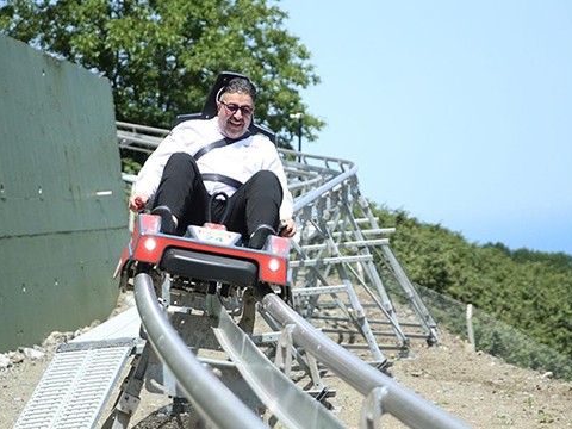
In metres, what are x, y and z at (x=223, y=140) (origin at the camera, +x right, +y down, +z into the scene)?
(-0.34, -0.41, 7.51)

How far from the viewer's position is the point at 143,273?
641 centimetres

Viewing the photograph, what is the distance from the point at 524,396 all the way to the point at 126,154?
25.7 meters

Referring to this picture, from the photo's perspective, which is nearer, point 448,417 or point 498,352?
point 448,417

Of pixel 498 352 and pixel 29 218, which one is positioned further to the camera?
pixel 498 352

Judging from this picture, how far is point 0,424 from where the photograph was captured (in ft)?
30.6

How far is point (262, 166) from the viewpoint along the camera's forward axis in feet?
24.6

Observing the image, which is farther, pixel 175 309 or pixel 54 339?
pixel 54 339

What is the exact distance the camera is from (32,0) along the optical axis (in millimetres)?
42309

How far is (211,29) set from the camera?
137 feet

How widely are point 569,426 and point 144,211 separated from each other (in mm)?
5000

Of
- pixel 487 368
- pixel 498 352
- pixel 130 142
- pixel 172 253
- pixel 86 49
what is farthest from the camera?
pixel 86 49

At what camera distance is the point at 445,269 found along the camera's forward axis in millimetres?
36977

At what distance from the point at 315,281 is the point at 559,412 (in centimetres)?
653

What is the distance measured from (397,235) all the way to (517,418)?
26.2 metres

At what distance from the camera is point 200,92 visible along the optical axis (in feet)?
135

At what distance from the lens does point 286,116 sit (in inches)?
1741

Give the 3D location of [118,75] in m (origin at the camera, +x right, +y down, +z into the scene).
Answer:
(-5.17, -4.28, 42.24)

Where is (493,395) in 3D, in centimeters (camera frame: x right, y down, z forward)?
(201, 175, 1334)

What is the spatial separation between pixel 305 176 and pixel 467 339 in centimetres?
423

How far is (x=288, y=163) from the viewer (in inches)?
1028

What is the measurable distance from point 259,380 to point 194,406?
119 cm

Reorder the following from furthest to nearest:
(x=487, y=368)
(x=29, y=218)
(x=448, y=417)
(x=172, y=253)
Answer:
1. (x=487, y=368)
2. (x=29, y=218)
3. (x=172, y=253)
4. (x=448, y=417)
